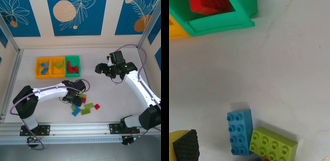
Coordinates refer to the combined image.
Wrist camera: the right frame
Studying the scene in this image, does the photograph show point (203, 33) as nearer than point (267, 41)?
No

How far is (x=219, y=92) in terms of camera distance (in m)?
0.401

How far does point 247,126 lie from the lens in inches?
13.93

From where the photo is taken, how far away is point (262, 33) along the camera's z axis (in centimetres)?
34.2

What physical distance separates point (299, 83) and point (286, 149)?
8.8 cm

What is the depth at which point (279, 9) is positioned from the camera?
32.2 cm

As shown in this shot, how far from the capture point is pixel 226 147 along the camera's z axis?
0.399 m

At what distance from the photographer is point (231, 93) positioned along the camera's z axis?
0.386 metres

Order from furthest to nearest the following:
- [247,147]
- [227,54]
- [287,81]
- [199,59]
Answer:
[199,59], [227,54], [247,147], [287,81]

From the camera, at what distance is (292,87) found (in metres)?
0.319

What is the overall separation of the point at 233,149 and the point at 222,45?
16.3 centimetres

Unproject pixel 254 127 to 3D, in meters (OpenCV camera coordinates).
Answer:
(0.008, 0.071, 0.363)

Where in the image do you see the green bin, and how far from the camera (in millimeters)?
(223,24), 337 millimeters

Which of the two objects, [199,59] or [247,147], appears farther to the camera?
[199,59]

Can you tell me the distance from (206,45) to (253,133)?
171 mm

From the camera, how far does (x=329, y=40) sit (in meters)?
0.282

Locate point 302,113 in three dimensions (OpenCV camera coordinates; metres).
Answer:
(0.072, 0.044, 0.313)

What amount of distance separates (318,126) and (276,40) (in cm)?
13.2
